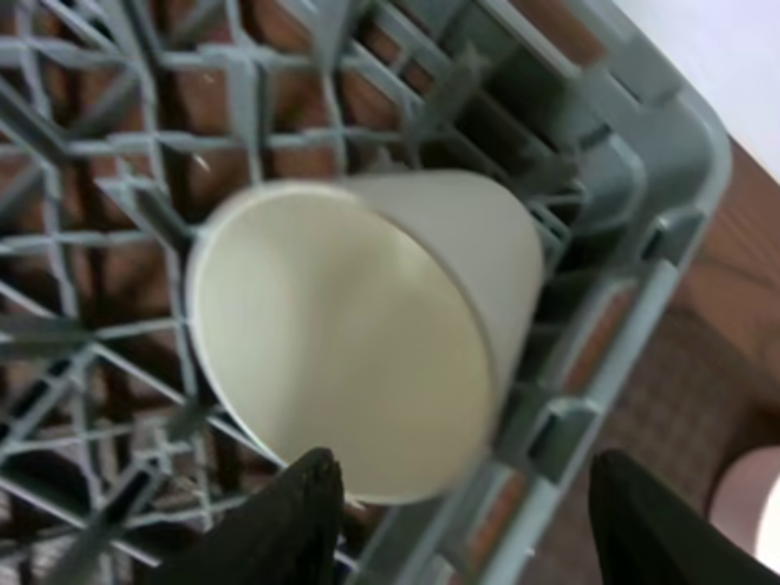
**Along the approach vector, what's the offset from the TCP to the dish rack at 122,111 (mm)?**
About 160 mm.

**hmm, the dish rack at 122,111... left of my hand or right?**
Left.

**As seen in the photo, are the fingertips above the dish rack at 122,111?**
No.

